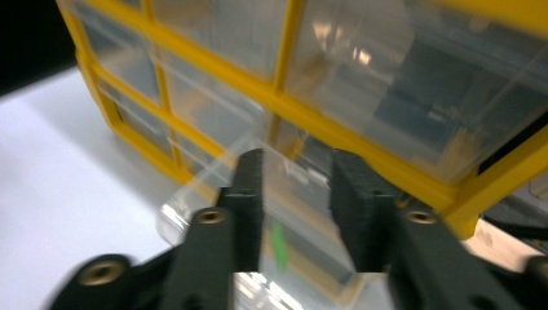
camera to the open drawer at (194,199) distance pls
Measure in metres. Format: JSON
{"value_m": 0.15}

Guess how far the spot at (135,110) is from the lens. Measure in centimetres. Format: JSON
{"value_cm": 31}

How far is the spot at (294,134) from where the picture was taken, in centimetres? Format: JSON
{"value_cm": 21}

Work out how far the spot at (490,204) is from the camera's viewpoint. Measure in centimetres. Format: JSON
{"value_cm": 13}

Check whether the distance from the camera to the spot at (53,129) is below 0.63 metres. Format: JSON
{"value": true}

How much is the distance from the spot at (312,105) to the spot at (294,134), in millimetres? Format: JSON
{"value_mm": 36}

